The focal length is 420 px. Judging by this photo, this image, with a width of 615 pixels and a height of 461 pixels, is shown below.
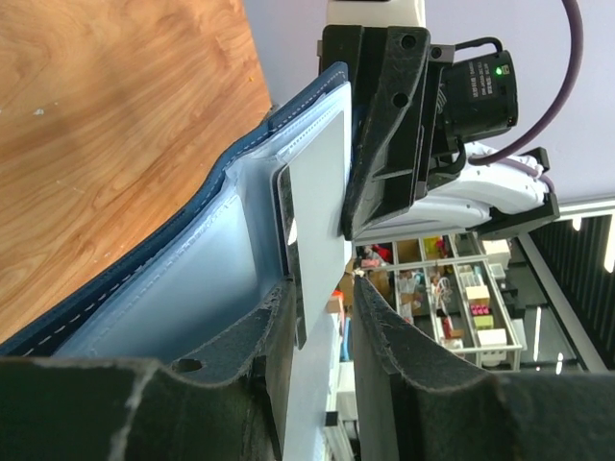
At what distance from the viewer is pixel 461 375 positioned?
0.216 ft

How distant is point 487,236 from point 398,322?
1.699 ft

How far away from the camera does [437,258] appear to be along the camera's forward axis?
508.9 cm

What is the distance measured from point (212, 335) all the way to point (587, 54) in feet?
2.46

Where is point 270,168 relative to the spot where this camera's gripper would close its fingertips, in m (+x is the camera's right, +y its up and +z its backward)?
(-0.017, 0.037, 0.025)

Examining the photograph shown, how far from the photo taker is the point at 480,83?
0.29 m

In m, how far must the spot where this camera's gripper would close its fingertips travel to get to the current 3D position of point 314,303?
0.03

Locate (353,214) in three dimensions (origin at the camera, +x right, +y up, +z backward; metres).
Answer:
(0.020, 0.007, -0.182)

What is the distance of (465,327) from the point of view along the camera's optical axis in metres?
4.42

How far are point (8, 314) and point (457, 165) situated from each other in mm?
343

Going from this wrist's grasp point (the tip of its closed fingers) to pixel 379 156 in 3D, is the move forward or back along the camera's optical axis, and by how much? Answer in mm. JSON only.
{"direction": "forward", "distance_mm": 56}

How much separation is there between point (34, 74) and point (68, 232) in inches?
3.64

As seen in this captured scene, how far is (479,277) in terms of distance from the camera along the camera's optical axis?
185.82 inches

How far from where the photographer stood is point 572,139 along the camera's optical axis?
703mm

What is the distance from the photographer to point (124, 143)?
1.030 ft

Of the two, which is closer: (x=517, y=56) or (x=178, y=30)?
(x=178, y=30)

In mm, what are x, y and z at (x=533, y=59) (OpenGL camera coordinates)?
(369, 280, -657)

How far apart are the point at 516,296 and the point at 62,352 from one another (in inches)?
202.24

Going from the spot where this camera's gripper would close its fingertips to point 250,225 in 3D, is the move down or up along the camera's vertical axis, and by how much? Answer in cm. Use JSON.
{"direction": "up", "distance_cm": 2.1}

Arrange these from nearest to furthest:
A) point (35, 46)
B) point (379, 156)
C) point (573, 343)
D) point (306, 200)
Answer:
point (306, 200)
point (379, 156)
point (35, 46)
point (573, 343)

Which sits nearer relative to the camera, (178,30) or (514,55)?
(178,30)

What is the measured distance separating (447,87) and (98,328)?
281 mm

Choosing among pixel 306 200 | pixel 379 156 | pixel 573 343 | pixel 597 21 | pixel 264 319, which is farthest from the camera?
pixel 573 343

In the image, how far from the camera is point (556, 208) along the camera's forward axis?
488mm

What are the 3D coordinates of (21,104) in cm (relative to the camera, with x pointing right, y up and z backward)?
(-15.6, 6.9, -23.3)

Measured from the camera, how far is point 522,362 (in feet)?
13.72

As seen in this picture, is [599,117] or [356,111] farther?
[599,117]
